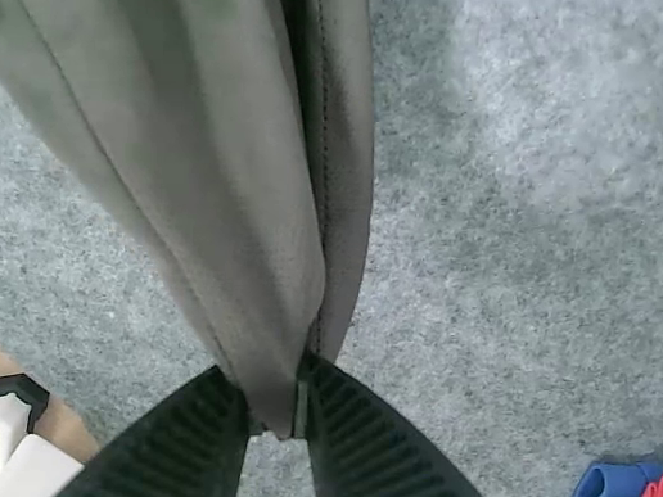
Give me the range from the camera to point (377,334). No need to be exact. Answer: roughly 22cm
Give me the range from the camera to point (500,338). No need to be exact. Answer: roughly 22cm
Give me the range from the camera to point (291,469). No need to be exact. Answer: roughly 23cm
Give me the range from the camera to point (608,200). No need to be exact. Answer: roughly 20cm
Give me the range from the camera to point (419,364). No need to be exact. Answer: roughly 22cm
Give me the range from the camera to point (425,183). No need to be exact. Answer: roughly 19cm
